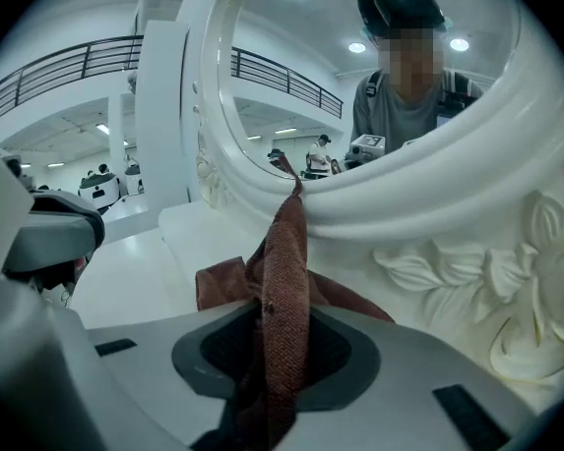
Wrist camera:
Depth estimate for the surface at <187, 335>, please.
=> about 54 millimetres
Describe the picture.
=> A gripper holds a reddish-brown cloth against an ornate white-framed mirror, which reflects a person in a cap and a grey shirt.
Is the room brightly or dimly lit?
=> The room is brightly lit, with ceiling lights on.
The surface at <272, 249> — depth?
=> about 95 millimetres
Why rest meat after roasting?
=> Resting lets the juices settle, so less is lost when the meat is cut.
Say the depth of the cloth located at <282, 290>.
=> about 80 millimetres
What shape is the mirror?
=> The mirror looks rounded, like an oval.
